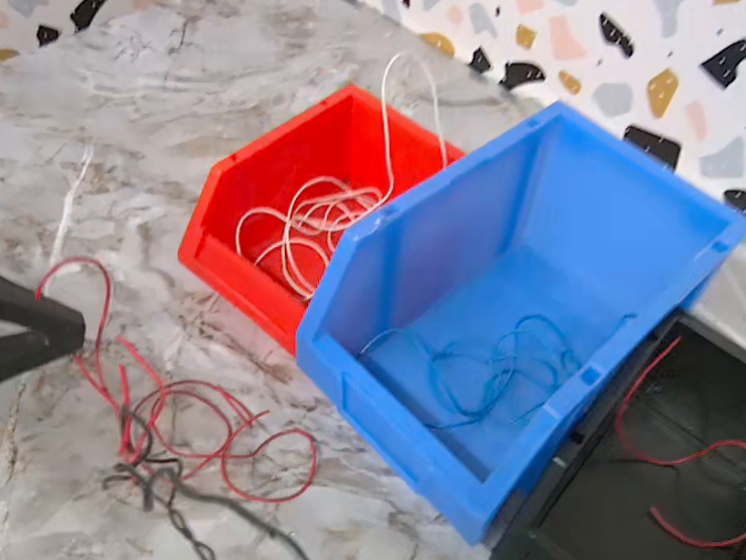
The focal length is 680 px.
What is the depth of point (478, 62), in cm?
72.3
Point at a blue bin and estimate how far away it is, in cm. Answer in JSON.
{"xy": [560, 230], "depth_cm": 51.2}
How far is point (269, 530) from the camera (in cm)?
39.2
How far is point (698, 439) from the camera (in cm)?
44.8
